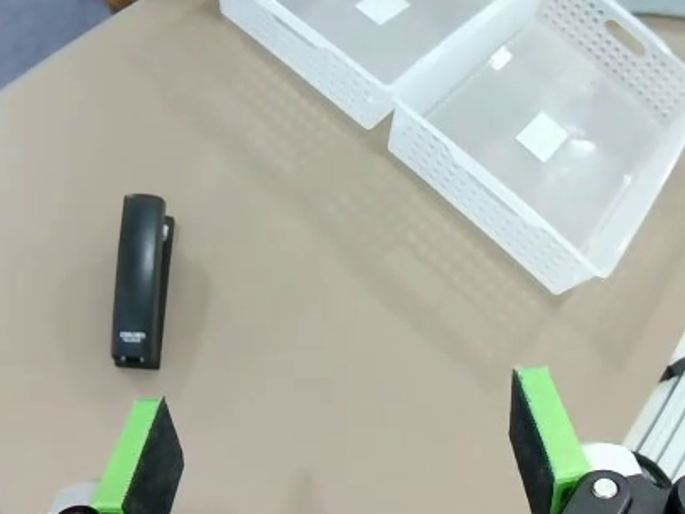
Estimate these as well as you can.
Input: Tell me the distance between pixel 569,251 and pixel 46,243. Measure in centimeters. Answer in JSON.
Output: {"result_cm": 39.5}
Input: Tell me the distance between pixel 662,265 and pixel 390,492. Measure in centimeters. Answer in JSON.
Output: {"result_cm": 33.1}
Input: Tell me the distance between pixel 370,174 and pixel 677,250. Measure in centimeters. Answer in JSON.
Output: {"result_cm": 31.2}
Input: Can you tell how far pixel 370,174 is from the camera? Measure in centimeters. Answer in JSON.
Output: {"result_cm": 50.9}
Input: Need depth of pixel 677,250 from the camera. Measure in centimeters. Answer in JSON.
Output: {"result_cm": 53.8}
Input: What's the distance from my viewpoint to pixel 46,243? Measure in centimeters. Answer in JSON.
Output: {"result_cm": 43.7}
